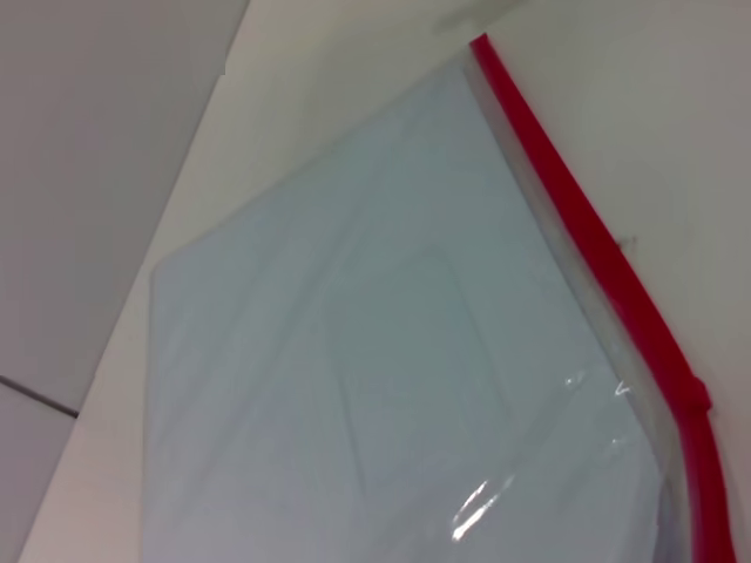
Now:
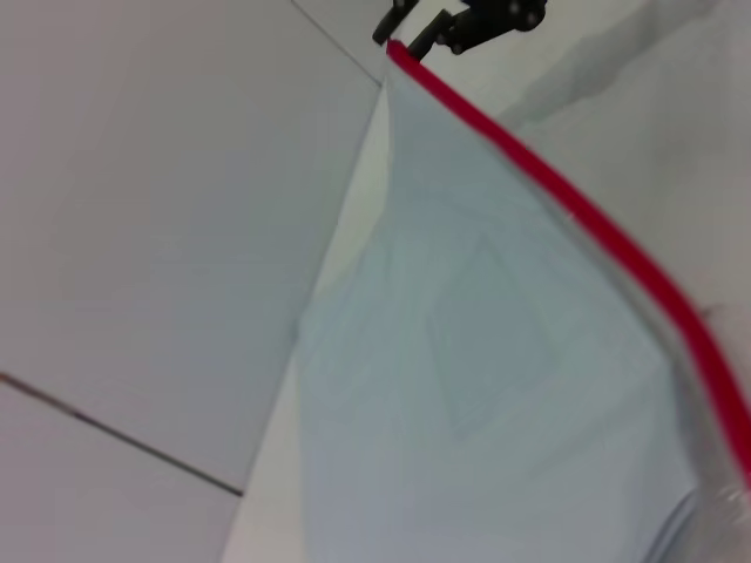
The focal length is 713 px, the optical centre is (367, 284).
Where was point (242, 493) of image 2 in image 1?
[77, 414]
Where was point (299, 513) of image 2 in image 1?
[152, 436]
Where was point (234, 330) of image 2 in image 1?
[75, 225]
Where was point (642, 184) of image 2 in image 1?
[559, 100]
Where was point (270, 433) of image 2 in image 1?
[117, 345]
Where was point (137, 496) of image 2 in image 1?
out of view
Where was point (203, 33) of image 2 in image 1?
out of view
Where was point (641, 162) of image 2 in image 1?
[558, 76]
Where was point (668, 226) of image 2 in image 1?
[586, 149]
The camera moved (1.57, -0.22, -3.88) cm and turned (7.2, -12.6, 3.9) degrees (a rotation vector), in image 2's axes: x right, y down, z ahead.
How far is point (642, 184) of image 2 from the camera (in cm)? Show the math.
In image 1: (559, 100)
Lens distortion: small
Corrected for the turn = (559, 100) rotated by (-7.2, 12.6, -3.9) degrees = (722, 163)
Shift in x = 722 − 642 = 80 px
Pixels from centre = 722 − 367 = 355 px
Depth = (focal length × move right − pixels from centre × move ahead) ÷ shift = (713 × 1.57 − 355 × (-3.88)) ÷ 80 = (1119.41 − (-1377.4)) ÷ 80 = 2496.81 ÷ 80 = 31.2 cm
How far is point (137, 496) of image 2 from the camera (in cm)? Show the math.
In image 1: out of view, so can't triangulate
Depth by eye ≈ 39.3 cm
